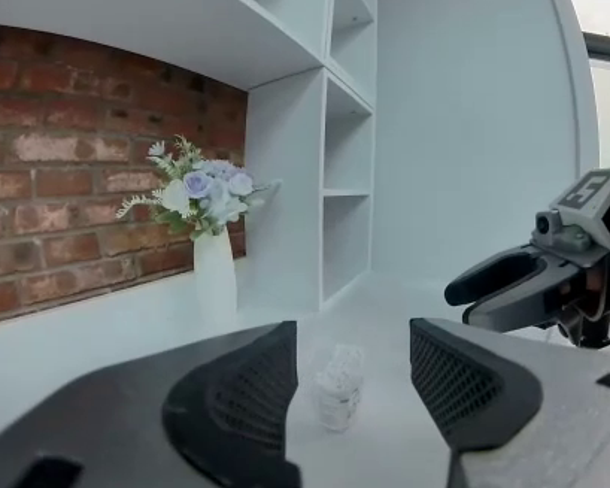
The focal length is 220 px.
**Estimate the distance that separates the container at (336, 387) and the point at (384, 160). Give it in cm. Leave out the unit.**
63.1

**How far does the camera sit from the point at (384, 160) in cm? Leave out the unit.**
64.1

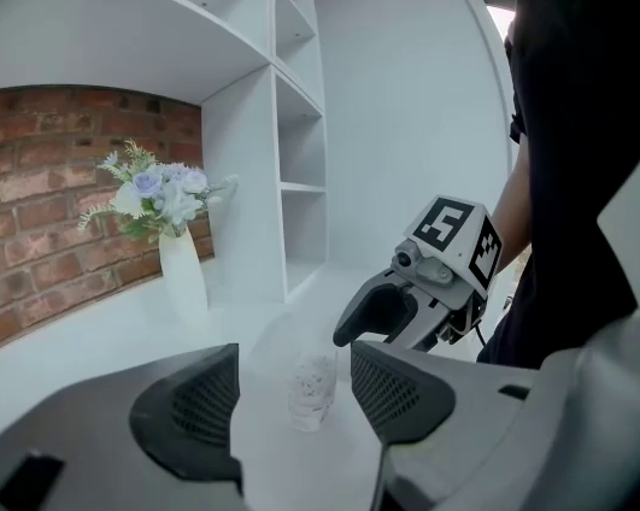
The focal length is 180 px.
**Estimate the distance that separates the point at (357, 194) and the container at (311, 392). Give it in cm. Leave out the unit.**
58.0

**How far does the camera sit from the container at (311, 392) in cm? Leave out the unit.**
13.0

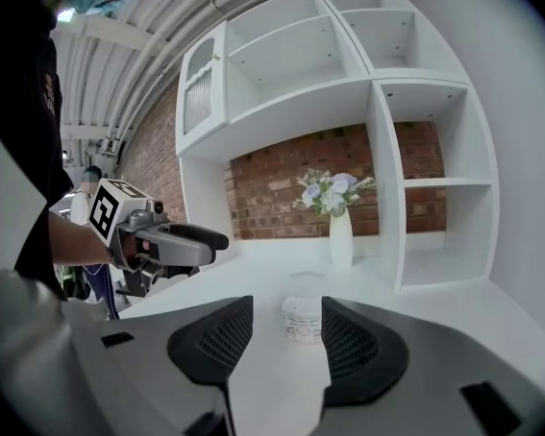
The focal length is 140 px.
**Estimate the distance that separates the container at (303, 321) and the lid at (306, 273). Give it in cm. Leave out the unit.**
28.5

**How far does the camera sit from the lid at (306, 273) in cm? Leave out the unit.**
46.2

